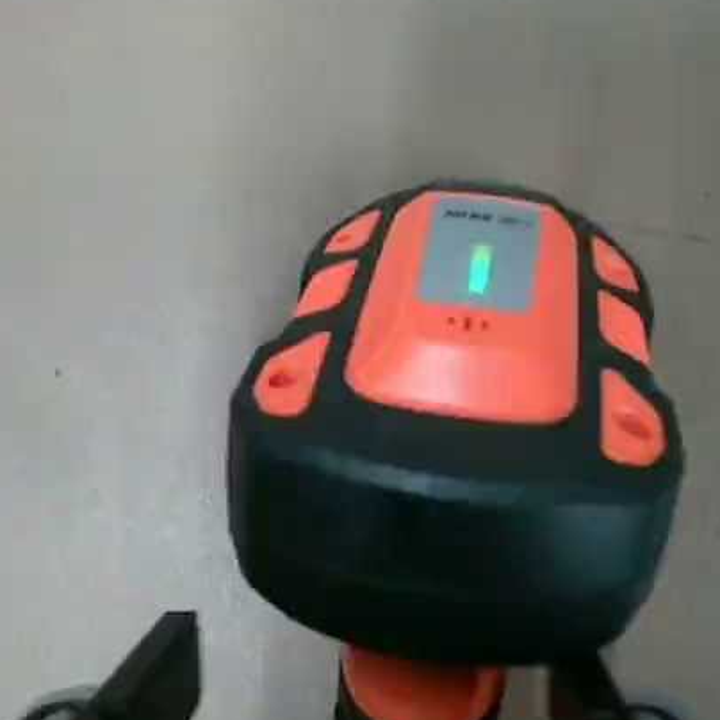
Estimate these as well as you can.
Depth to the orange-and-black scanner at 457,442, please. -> 91 millimetres
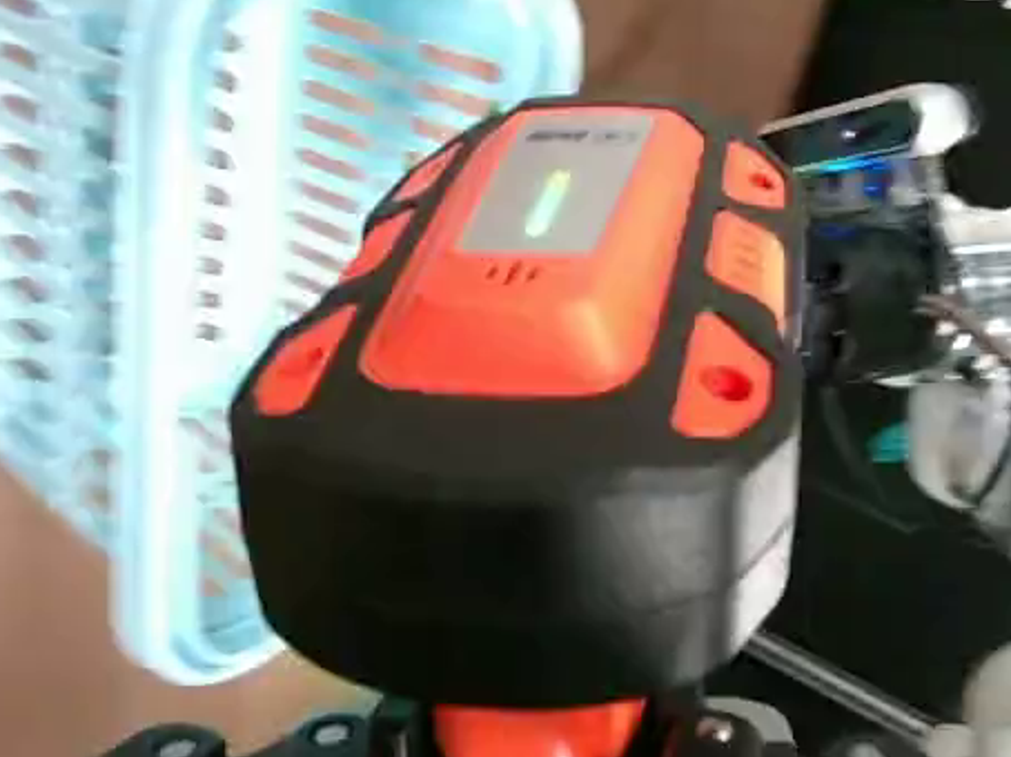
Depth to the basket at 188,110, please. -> 258 millimetres
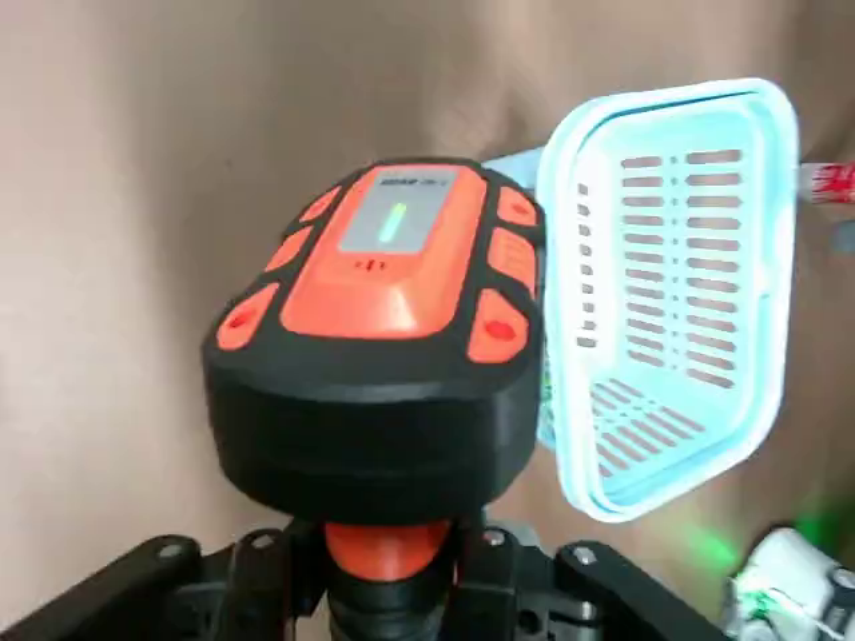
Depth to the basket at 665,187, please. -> 490 millimetres
